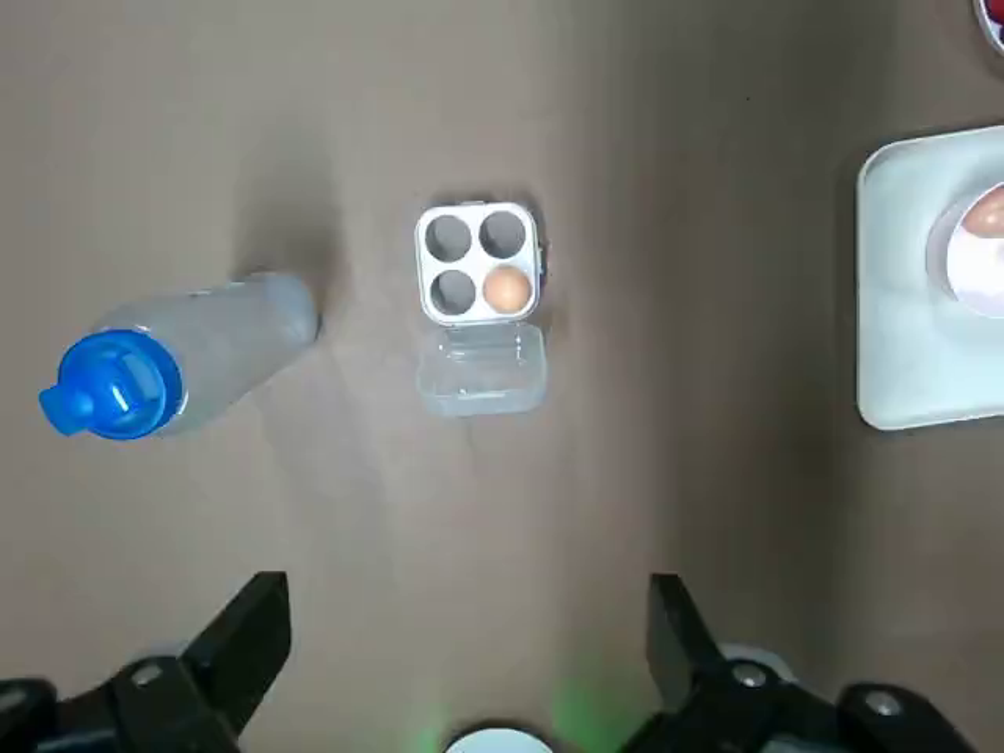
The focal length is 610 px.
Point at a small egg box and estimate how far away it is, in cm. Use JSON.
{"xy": [472, 239], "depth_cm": 52.0}
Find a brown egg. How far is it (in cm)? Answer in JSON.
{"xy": [507, 286], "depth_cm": 51.0}
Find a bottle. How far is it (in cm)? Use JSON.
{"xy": [165, 361], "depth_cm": 34.7}
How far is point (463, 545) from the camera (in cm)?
62.9
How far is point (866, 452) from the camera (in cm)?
60.3
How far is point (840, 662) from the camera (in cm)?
66.7
